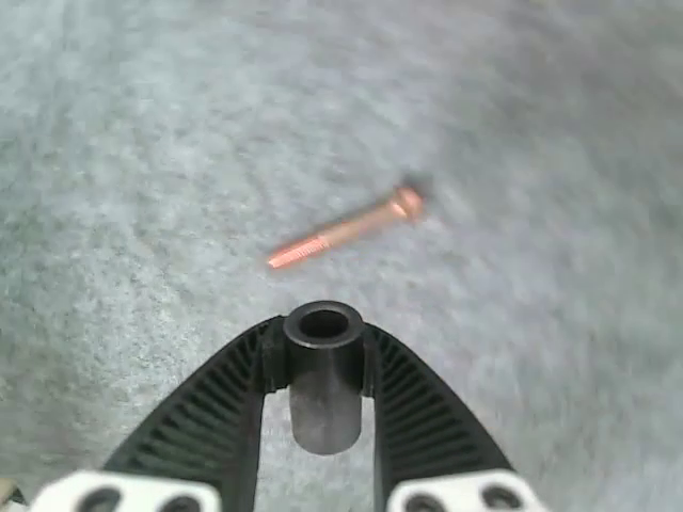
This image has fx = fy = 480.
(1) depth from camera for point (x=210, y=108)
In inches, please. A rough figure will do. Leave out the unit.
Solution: 8
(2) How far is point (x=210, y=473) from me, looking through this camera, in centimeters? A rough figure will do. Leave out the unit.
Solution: 8
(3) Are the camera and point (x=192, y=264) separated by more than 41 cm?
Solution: No.
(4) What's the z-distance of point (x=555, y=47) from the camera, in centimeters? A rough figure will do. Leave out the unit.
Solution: 20
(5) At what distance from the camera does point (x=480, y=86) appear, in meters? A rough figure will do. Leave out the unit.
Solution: 0.21
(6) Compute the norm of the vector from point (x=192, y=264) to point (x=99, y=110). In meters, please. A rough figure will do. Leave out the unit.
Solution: 0.08
